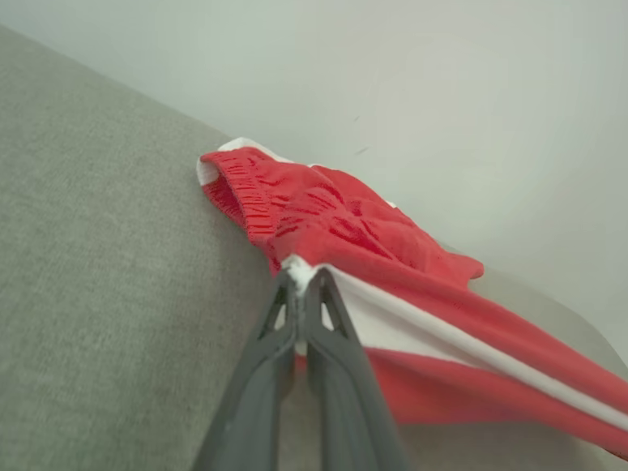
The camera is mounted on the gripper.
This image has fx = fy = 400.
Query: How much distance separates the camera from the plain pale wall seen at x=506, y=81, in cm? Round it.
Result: 52 cm
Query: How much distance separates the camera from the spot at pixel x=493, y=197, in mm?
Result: 617 mm
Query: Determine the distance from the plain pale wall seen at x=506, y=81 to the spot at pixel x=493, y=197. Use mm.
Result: 171 mm
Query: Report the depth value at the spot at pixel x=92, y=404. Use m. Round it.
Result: 0.13 m
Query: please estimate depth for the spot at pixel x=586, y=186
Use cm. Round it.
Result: 63 cm
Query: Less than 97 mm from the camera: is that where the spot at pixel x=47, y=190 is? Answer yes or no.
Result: no
